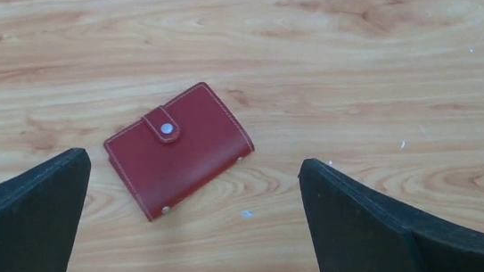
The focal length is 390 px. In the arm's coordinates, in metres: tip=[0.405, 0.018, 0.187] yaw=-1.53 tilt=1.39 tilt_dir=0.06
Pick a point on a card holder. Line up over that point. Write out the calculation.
Card holder: pixel (186, 141)
Where the gripper would land: (211, 247)
Gap right in the image ~ -0.018 m
Gap up in the image ~ 0.080 m
Image right, in the arm's axes = (cos(yaw), sin(yaw)) = (cos(-1.53), sin(-1.53)) = (0.041, -0.999)
Image up, in the arm's axes = (-sin(yaw), cos(yaw)) = (0.999, 0.041)
Move = gap right * image right + gap up * image up = -0.018 * (0.041, -0.999) + 0.080 * (0.999, 0.041) = (0.079, 0.021) m
Target = tip + move = (0.405, 0.018) + (0.079, 0.021) = (0.484, 0.039) m
Length of the move = sqrt(0.079**2 + 0.021**2) = 0.082 m
Already lined up (within 0.02 m)? 0.082 >= 0.02, so no
